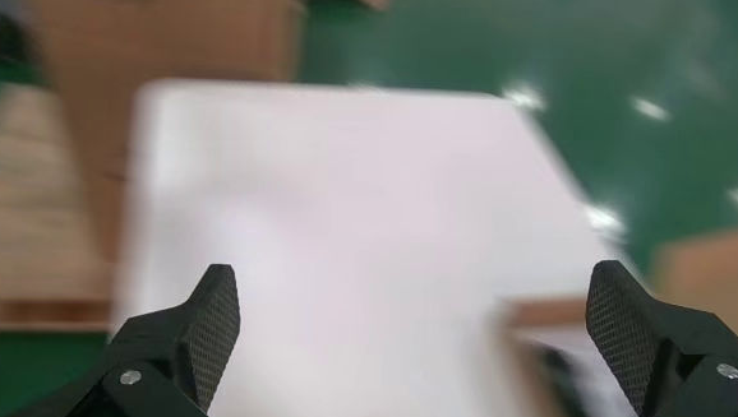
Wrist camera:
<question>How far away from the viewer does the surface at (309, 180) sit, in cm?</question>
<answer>70.6</answer>
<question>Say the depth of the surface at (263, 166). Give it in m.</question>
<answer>0.708</answer>
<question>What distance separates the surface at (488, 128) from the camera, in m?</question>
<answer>0.852</answer>
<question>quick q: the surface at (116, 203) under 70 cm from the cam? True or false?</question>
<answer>False</answer>
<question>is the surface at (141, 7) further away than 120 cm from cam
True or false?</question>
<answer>False</answer>
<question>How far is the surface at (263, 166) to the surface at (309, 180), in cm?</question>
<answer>6.0</answer>
